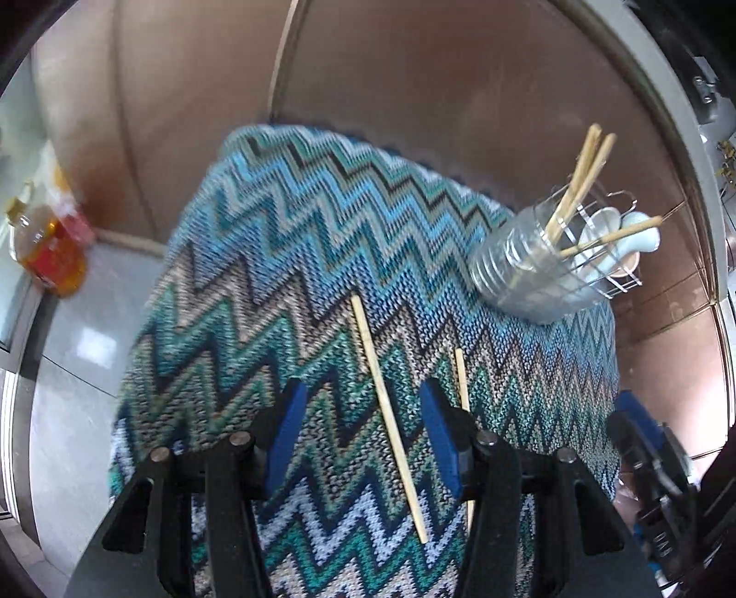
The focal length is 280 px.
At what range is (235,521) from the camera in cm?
4.5

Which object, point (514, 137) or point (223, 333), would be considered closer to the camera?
point (223, 333)

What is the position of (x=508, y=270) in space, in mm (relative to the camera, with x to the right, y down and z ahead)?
(121, -33, 214)

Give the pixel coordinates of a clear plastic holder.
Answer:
(528, 267)

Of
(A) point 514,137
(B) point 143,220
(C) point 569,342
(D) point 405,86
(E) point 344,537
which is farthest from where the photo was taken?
(B) point 143,220

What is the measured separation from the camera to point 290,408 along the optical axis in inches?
3.87

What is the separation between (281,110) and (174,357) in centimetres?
27.9

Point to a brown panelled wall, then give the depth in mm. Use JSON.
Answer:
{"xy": [413, 82], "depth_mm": 211}

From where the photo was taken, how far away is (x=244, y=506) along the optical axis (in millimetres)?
52

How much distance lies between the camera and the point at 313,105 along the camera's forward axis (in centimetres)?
24.7

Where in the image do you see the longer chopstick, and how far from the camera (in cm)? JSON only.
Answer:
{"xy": [388, 416], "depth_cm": 17.8}

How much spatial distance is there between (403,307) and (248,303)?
0.115 metres

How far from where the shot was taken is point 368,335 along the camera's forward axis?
195 mm

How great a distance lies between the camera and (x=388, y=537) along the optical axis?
14.8 cm

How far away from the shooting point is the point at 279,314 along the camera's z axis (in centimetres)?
18.2

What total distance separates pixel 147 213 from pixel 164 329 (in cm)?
46.9

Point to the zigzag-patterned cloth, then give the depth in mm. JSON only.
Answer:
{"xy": [284, 257], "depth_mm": 198}

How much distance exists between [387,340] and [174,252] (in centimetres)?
16.6

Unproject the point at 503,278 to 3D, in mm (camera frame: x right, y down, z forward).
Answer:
(119, -27, 222)

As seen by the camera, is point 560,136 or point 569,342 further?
point 569,342

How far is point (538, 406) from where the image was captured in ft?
0.763
